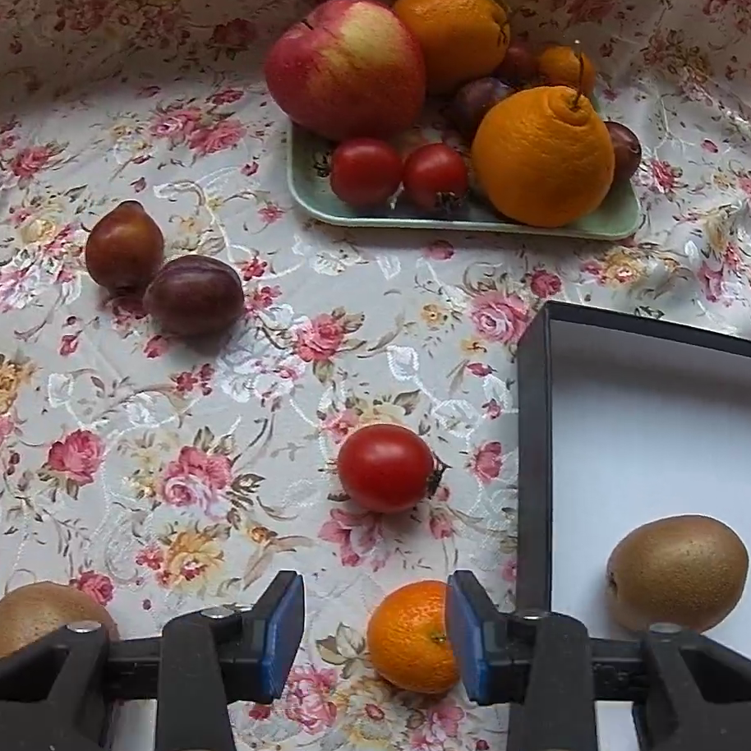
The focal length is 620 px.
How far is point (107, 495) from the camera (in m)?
0.227
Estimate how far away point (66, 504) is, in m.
0.224
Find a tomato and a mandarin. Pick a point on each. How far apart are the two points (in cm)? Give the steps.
Tomato: pixel (384, 468), depth ≈ 21.8 cm
Mandarin: pixel (413, 637), depth ≈ 20.0 cm
Gap in the image plane ≈ 5.7 cm
Depth gap = 21.8 - 20.0 = 1.8 cm
Distance = sqrt(gap in the image plane^2 + depth gap^2) = sqrt(5.7^2 + 1.8^2) = 6.0 cm
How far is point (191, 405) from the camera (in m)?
0.242
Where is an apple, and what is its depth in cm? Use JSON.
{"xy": [346, 68], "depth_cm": 23.0}
